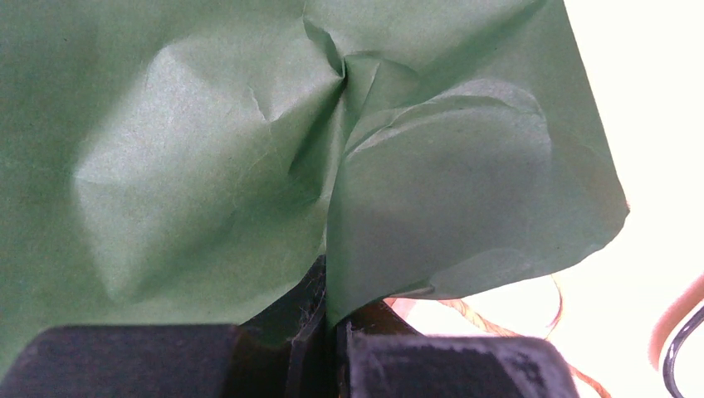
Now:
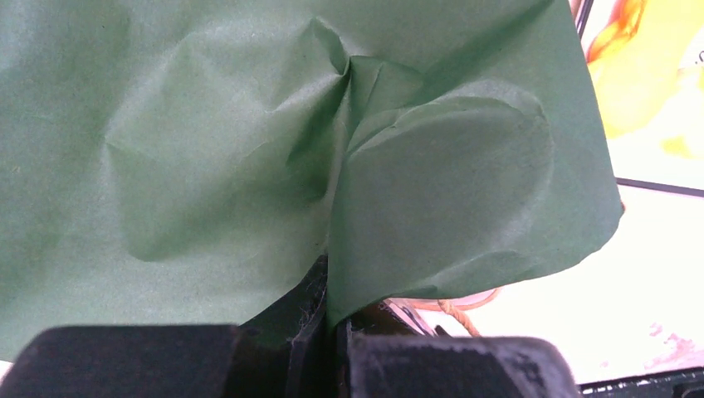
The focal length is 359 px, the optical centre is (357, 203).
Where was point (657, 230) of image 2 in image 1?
out of view
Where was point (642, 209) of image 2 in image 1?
out of view
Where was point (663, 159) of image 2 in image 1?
out of view
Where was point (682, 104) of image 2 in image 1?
out of view
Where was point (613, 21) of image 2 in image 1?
out of view
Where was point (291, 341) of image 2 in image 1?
on the gripper
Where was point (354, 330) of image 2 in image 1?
on the gripper
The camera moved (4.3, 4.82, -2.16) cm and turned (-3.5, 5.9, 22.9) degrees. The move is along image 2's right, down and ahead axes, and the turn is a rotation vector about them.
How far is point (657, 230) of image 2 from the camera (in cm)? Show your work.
Match in image 1: out of view, so can't triangulate
Estimated depth ≈ 32.6 cm
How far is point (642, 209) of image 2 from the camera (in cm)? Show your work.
Match in image 1: out of view, so can't triangulate
Estimated depth ≈ 31.5 cm
